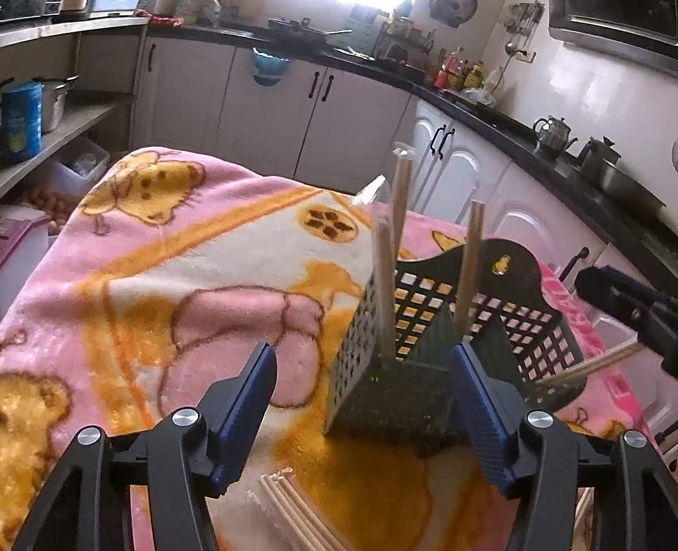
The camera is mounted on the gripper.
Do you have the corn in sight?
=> no
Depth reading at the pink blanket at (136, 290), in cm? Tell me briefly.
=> From the viewpoint of this photo, the pink blanket at (136, 290) is 28.3 cm away.
